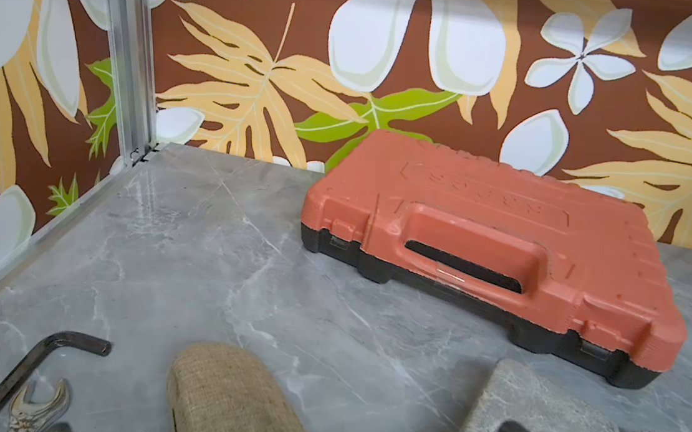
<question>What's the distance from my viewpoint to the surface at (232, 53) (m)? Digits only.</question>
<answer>0.482</answer>
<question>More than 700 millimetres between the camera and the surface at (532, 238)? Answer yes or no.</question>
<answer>No.</answer>
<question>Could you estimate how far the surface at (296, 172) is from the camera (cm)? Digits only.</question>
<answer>49.9</answer>
